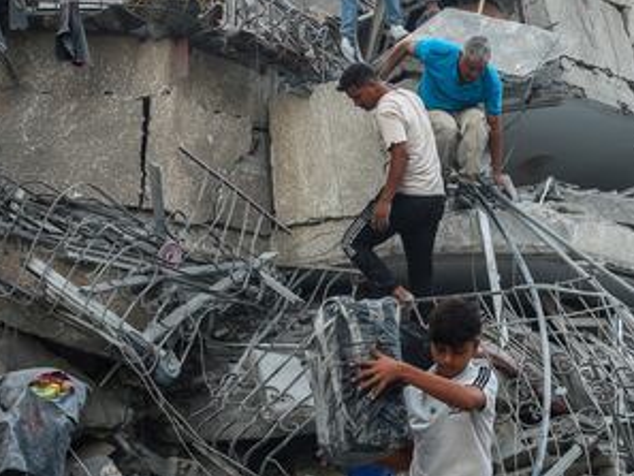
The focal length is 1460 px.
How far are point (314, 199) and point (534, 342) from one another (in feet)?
7.82

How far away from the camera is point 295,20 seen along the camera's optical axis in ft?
31.0

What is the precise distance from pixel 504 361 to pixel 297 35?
15.0 ft

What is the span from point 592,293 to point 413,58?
8.66 ft

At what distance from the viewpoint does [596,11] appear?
36.7ft

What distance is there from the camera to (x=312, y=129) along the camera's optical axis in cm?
933

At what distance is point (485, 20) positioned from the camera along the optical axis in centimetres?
975

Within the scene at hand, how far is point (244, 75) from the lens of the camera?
9538mm

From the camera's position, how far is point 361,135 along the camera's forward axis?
9196 millimetres

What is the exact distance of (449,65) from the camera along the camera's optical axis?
8236mm

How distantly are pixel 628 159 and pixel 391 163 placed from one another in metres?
4.39

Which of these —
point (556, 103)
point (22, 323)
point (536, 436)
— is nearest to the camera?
point (536, 436)

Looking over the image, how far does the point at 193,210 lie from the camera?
911 centimetres

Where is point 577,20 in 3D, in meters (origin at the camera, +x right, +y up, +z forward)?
(1.94, 1.62, 10.84)

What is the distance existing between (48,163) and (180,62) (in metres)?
1.12

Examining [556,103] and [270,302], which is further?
[556,103]

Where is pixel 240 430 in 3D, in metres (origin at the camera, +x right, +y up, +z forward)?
(-0.41, -1.03, 7.87)

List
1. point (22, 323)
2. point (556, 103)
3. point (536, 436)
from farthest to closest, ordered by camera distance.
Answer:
point (556, 103), point (22, 323), point (536, 436)

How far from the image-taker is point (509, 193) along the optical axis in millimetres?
8231

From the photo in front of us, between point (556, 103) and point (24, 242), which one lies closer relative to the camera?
point (24, 242)

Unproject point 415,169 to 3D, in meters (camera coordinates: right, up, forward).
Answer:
(0.49, 0.34, 7.26)

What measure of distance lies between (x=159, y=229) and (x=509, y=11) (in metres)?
3.74

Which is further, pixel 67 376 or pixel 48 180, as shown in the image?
pixel 48 180
